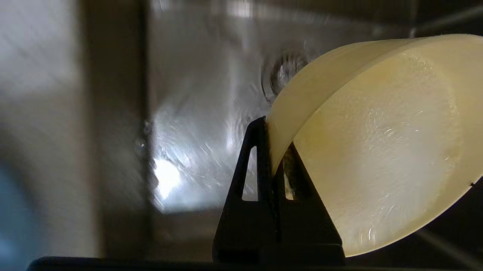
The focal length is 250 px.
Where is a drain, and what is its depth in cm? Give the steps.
Location: (282, 66)
Edges: (262, 89), (296, 51)
Apparent size = √((296 − 262)² + (89 − 51)²) = 51 px
Real size ≈ 8.7 cm
Distance = focal length × real size ÷ apparent size = 250 × 8.7 ÷ 51 = 42.6 cm
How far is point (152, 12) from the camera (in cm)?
34.5
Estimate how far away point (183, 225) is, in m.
0.416
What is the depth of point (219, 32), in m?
0.375
